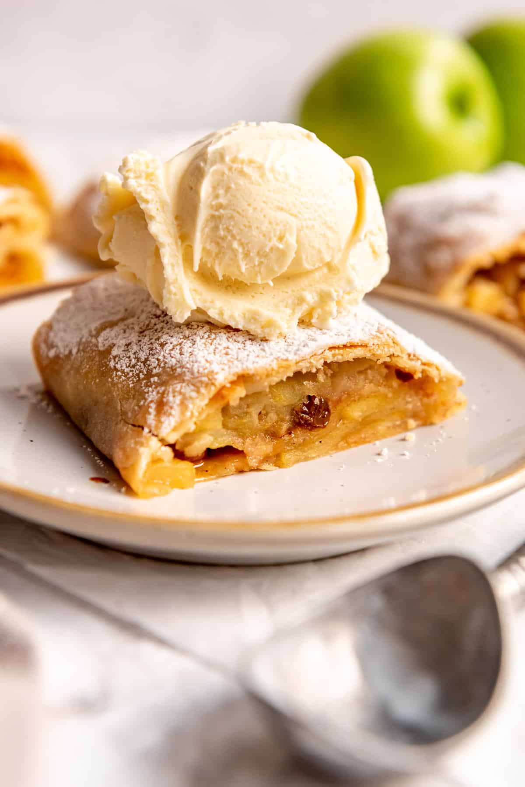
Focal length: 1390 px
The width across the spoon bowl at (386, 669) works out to 4.6 cm.
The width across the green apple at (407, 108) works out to 8.0 cm.
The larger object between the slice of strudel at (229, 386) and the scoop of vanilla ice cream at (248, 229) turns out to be the slice of strudel.
